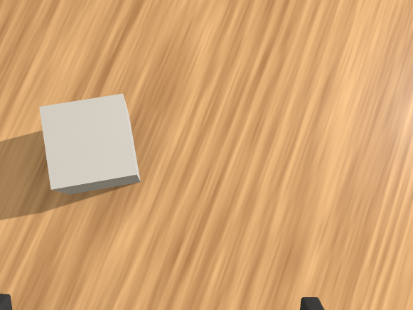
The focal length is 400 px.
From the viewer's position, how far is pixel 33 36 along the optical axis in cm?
27.4

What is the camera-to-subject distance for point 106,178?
219 mm

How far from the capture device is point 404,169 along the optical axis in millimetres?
291

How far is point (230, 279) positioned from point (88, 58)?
18.0 cm

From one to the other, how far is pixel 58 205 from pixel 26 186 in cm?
2.4

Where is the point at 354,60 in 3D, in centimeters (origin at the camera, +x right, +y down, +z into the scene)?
(10.8, -6.9, 30.0)

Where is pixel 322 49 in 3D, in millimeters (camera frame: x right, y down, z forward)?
(85, -77, 298)

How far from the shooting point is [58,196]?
25.9cm

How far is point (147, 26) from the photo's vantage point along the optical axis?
285 millimetres

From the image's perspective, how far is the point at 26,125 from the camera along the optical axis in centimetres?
26.4

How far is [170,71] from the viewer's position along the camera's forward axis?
28.2 cm

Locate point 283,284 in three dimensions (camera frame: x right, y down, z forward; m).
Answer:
(0.051, 0.086, 0.268)

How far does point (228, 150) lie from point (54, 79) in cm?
12.9

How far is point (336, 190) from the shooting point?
0.928 feet

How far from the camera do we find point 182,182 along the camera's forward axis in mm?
271
